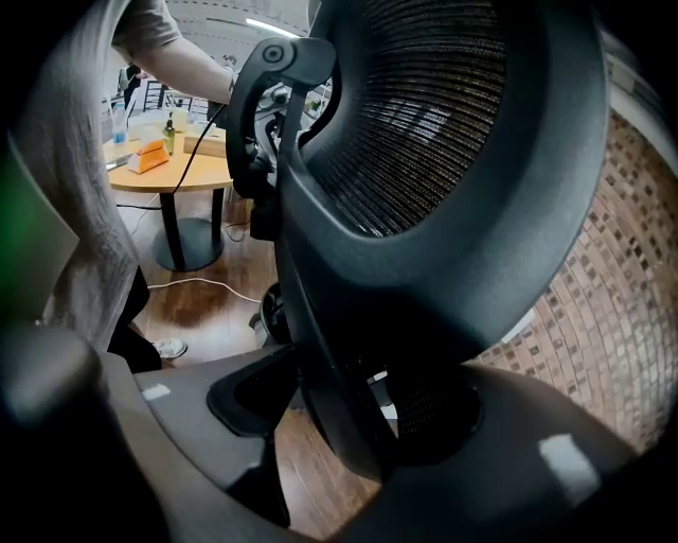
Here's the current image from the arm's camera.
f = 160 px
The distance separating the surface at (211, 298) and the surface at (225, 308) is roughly 0.110 m.
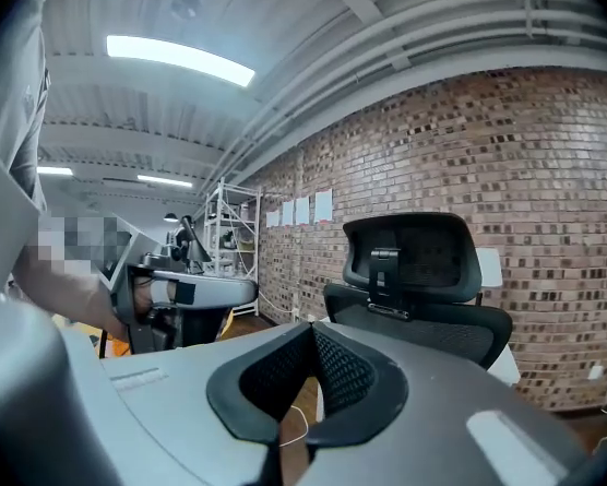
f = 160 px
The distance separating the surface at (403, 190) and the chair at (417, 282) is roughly 0.911 m.
